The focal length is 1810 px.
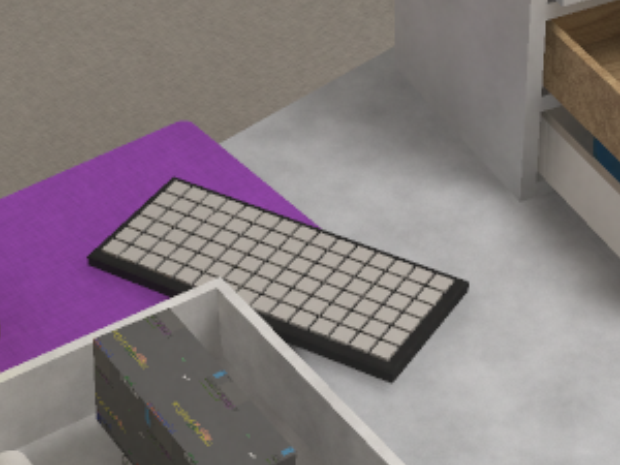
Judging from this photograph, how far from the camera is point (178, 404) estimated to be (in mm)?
1267

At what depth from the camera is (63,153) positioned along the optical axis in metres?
2.882

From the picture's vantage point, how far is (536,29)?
4.950 ft

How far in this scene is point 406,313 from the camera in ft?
4.861

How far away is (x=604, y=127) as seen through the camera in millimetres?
1488

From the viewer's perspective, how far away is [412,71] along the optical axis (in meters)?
1.758

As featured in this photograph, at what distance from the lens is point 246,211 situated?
159.0 centimetres

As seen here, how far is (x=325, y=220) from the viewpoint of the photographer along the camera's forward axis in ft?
5.274
